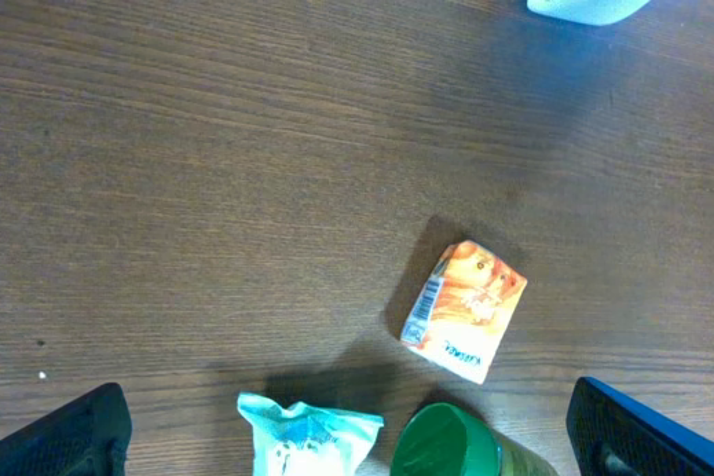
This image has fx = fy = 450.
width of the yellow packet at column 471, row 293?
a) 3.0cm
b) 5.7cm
b
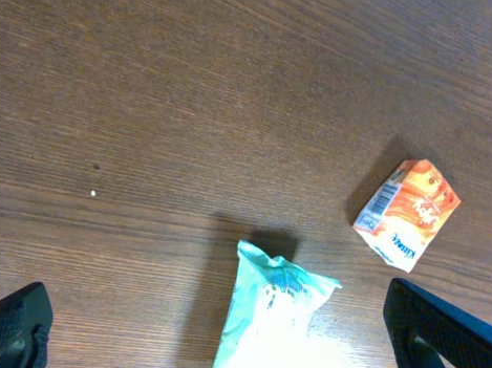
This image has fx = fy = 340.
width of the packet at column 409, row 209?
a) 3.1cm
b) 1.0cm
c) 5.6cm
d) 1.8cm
c
